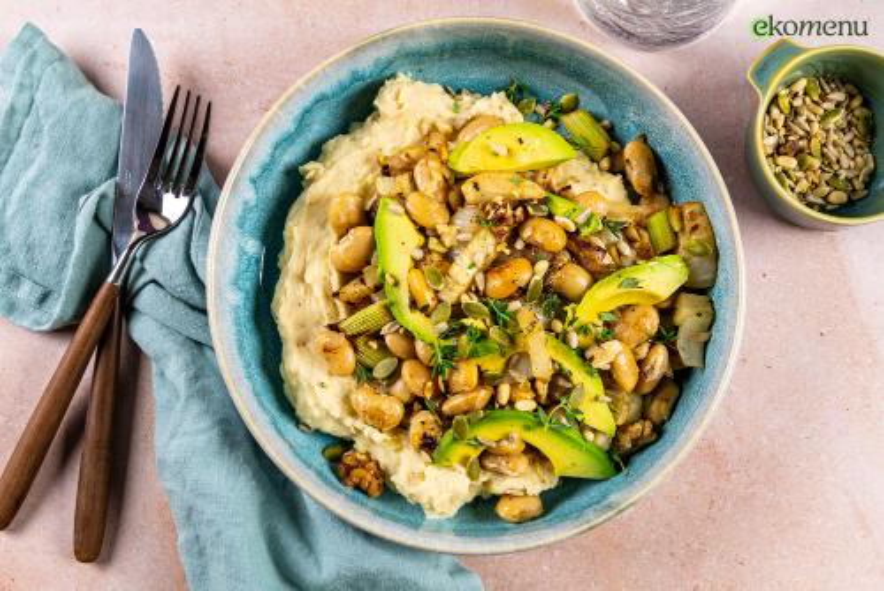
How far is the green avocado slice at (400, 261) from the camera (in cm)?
46.1
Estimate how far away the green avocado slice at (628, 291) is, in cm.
46.1
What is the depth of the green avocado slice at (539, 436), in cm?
45.7
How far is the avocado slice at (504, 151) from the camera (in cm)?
47.1
